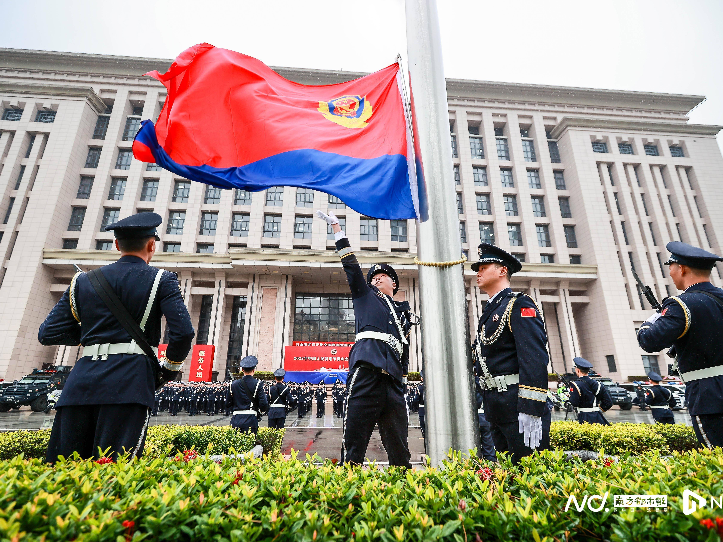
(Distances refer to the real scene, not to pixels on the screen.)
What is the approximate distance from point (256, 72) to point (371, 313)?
10.7 ft

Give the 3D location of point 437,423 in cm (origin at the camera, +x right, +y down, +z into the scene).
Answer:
(51, 104, 258)

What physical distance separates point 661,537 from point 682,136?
4456 cm

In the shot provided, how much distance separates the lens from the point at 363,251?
28.1 m

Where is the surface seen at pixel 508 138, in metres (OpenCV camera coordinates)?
(13.13, -11.84, 34.10)

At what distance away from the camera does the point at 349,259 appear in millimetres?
3396

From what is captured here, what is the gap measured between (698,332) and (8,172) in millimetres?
38786

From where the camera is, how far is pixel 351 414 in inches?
124

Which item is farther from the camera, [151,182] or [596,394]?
[151,182]

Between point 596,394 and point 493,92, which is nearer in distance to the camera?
point 596,394

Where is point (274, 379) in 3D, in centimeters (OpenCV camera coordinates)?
(-502, 623, 2187)

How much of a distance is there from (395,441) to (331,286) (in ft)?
88.1

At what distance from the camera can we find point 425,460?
7.83ft

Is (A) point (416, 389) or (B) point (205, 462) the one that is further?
(A) point (416, 389)

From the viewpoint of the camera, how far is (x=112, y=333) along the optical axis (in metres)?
2.57

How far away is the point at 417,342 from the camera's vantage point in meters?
25.6

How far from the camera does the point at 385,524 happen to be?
4.34 ft

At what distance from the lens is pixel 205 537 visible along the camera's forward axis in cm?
121

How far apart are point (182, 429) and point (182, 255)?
2380 cm

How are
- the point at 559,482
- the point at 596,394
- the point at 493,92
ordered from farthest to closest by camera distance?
the point at 493,92 > the point at 596,394 > the point at 559,482

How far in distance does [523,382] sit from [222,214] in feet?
98.7

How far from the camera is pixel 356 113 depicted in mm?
4172

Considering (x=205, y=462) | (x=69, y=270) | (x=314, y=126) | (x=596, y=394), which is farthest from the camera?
(x=69, y=270)
